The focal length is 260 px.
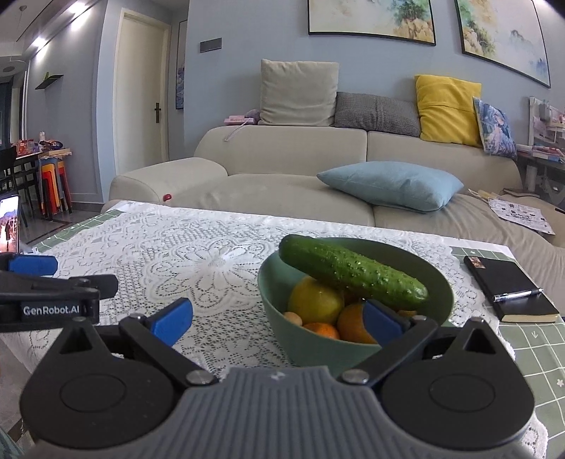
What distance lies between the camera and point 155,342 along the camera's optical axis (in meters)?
0.069

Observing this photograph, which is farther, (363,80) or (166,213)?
(363,80)

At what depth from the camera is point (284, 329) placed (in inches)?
7.74

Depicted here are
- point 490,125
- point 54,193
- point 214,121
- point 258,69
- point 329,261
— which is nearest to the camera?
point 329,261

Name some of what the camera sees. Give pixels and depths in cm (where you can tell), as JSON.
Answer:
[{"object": "black notebook", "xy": [508, 290]}, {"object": "cucumber", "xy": [352, 272], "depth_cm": 23.4}, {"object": "sofa", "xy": [283, 170]}, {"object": "yellow lemon", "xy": [314, 300], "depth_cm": 25.7}, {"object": "green bowl", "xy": [283, 300], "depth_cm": 29.3}]

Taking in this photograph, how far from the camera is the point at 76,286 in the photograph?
0.122m

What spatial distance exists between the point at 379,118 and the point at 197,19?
58.83 inches

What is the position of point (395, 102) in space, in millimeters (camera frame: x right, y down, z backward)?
(653, -755, -1238)

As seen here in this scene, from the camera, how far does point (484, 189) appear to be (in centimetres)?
109.3

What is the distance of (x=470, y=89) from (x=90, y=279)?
1.749 m

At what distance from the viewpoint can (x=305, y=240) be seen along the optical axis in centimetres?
24.7

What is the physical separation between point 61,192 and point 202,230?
8.424ft

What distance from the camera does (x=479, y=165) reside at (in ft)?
3.557

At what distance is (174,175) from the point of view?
108.0cm

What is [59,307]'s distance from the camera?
0.352 feet

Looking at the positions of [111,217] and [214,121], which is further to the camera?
[214,121]

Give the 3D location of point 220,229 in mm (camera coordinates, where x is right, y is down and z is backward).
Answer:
(-132, -19, -596)

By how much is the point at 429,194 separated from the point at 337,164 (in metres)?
0.689
